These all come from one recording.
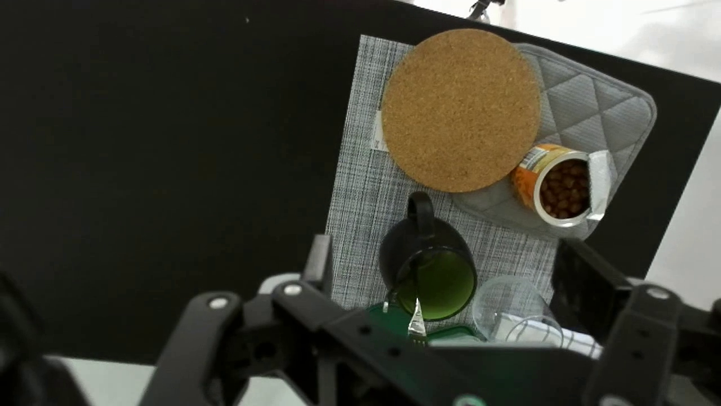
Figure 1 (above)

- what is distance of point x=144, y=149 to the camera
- 18.2 inches.
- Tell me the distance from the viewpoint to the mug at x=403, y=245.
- 17.4 inches.
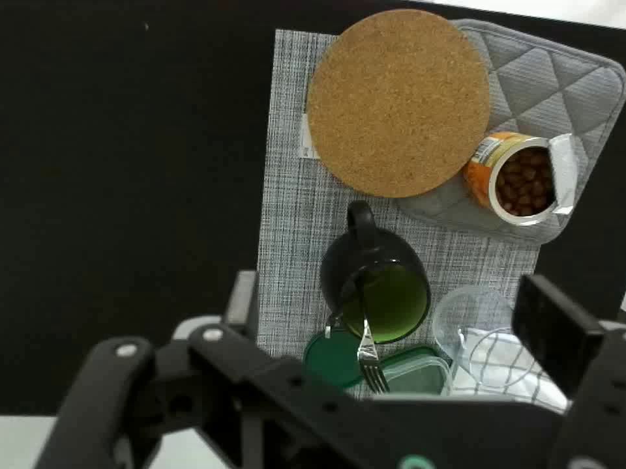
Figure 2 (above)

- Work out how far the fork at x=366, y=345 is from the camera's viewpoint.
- 18.0 inches.
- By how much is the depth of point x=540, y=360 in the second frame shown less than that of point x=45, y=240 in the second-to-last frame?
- 13.3 inches.
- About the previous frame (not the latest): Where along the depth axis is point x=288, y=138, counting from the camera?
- 18.6 inches.
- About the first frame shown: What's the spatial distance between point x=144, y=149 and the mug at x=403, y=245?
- 12.0 inches.
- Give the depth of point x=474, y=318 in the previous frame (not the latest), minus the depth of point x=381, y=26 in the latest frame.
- 4.1 inches.
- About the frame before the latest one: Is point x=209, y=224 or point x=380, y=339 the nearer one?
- Point x=380, y=339.
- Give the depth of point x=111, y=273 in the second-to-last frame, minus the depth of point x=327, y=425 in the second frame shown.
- 16.7 inches.
